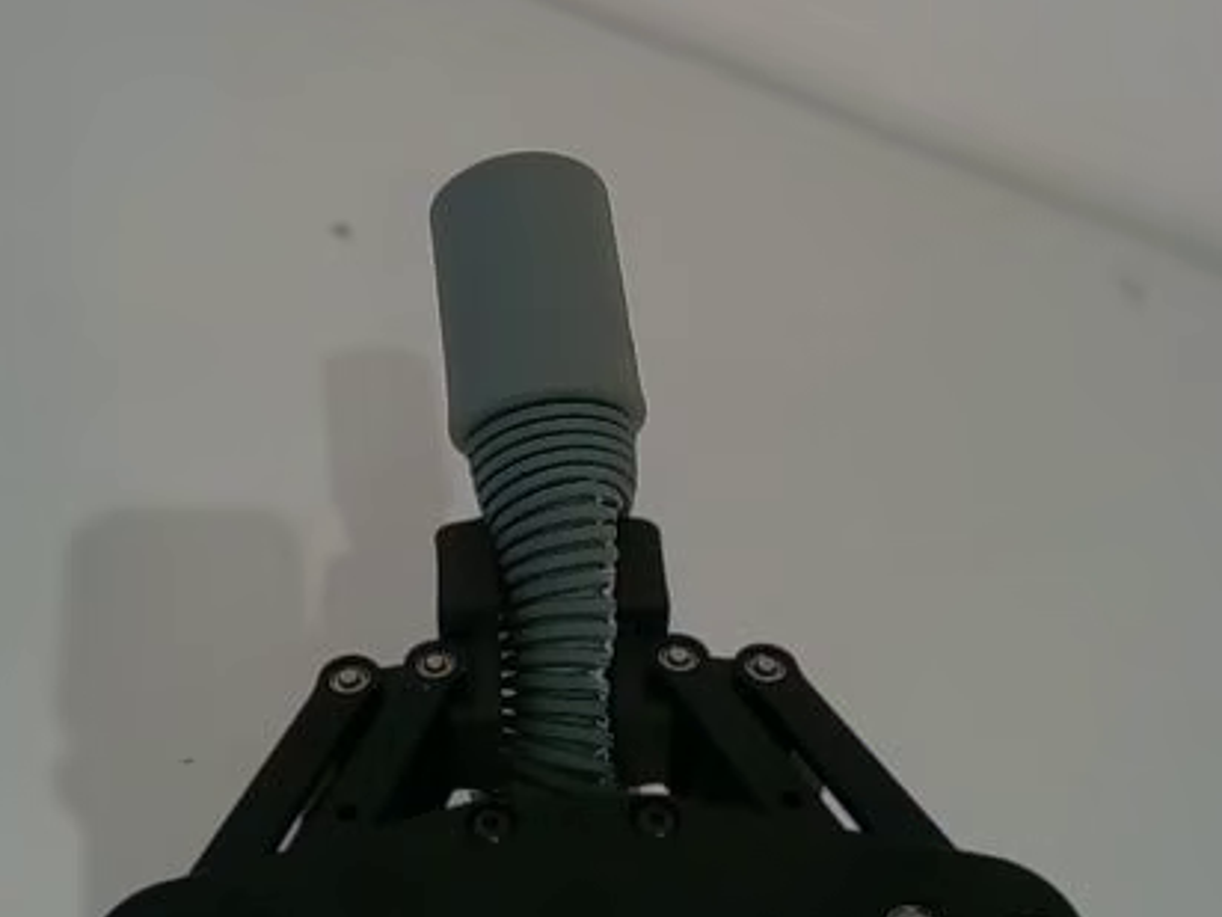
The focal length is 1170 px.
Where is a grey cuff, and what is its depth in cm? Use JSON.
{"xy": [535, 289], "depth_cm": 17.2}
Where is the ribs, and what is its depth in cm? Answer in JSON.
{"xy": [550, 500], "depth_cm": 16.3}
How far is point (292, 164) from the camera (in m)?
0.30
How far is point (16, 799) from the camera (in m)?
0.21
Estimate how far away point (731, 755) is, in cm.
14.0
